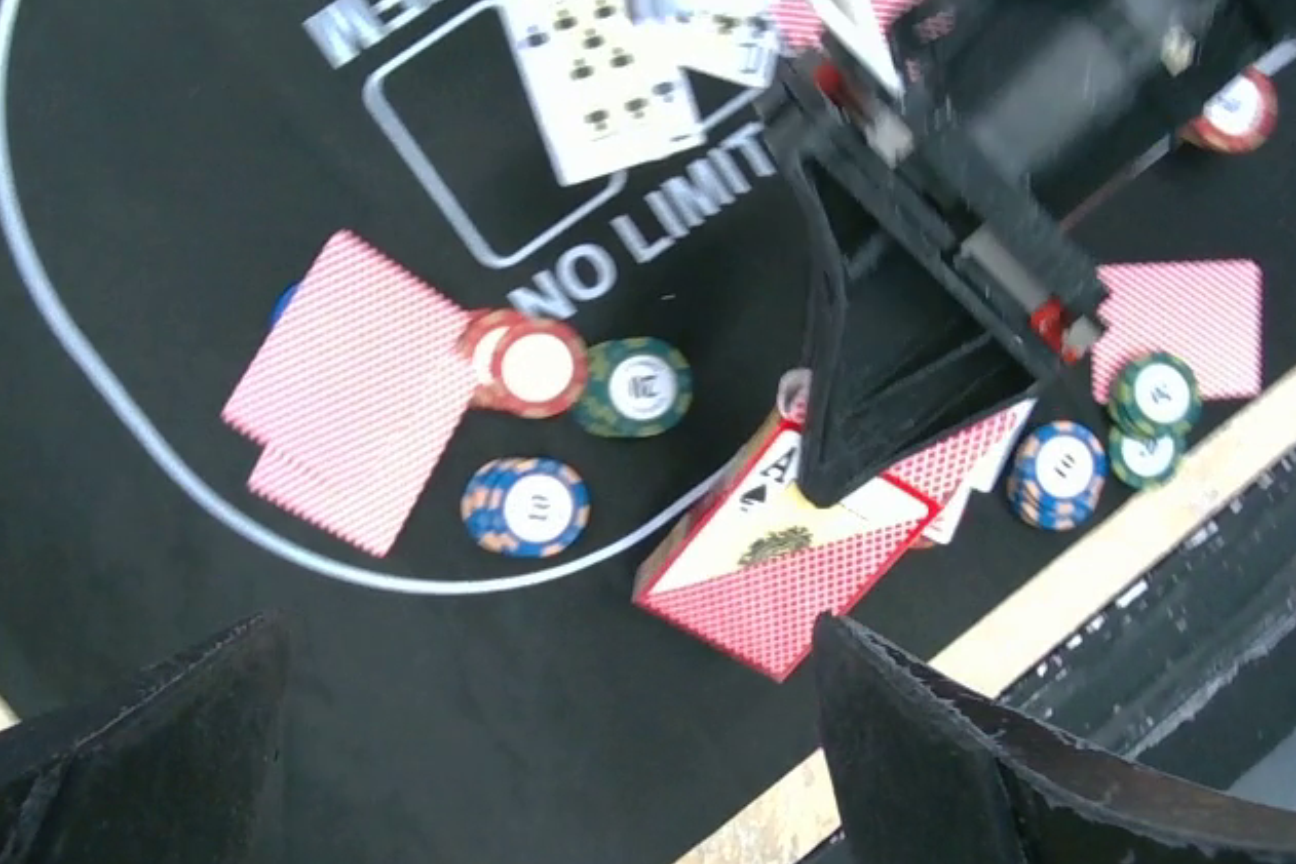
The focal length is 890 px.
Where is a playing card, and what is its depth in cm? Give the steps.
Location: (604, 81)
Opposite edges: (527, 89), (661, 42)
Size in the image = sqrt((661 - 527)^2 + (89 - 42)^2) = 142 px
Real size ≈ 6.1 cm
Distance from the camera = focal length * real size / size in the image = 890 * 6.1 / 142 = 38.2 cm
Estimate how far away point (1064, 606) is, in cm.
41.5
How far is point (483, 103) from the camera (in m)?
0.362
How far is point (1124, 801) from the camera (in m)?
0.074
